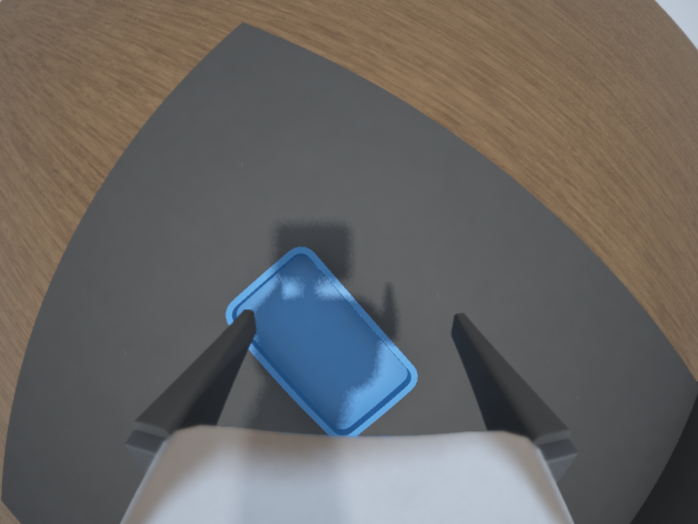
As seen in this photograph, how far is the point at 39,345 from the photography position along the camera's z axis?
1.078 ft

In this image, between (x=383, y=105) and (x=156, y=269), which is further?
(x=383, y=105)

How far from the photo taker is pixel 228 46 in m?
0.40

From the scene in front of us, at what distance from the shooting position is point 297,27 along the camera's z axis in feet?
3.59

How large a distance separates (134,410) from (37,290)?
1.17m

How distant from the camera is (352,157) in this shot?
15.24 inches

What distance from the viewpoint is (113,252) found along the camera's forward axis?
1.162ft

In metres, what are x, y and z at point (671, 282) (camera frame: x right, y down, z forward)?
(1.711, 0.106, 1.110)

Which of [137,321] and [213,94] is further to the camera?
[213,94]

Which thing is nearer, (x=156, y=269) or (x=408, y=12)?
(x=156, y=269)

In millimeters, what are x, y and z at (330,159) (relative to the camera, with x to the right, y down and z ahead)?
(-23, -126, 385)

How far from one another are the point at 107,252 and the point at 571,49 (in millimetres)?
2105

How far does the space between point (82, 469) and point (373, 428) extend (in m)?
0.47

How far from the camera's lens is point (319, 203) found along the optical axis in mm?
378

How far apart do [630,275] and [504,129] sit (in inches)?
35.13

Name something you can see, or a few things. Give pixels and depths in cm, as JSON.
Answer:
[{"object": "tray", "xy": [323, 344], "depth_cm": 35.9}]

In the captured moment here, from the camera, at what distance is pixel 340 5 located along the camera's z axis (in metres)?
1.12

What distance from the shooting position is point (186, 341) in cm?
35.1
